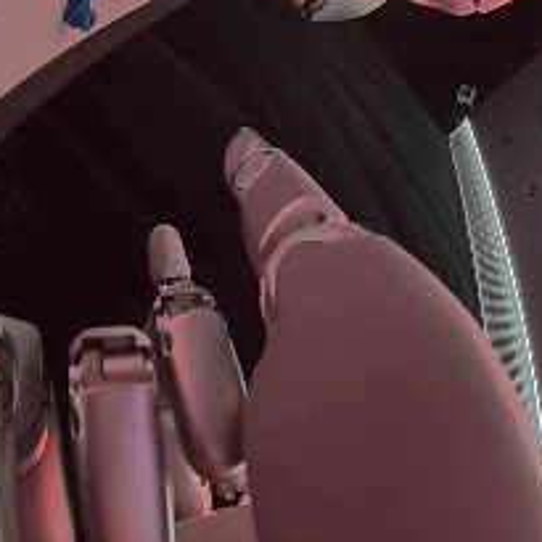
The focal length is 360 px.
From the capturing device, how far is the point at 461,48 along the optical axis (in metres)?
2.27

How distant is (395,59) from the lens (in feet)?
8.04

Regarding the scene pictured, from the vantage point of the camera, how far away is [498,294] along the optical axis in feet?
4.80

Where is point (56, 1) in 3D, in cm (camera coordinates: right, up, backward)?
(-15.8, 16.3, -21.1)

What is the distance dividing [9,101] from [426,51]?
110.57 inches

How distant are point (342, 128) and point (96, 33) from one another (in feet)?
3.58

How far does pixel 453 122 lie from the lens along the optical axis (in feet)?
8.40

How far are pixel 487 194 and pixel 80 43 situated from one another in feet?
7.06

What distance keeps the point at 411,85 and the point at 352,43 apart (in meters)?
0.83

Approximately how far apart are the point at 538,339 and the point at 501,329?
18.7 centimetres

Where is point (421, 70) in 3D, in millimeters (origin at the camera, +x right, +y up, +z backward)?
(1143, 1239, -2442)

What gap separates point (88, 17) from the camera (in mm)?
236

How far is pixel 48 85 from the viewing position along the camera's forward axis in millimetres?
283

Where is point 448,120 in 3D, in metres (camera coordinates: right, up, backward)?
(1.405, 0.975, -2.564)

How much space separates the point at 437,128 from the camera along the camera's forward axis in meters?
2.52

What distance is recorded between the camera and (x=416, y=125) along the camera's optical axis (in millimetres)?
2077

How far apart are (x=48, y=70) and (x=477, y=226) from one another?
2062 millimetres

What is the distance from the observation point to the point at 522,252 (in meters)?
1.46
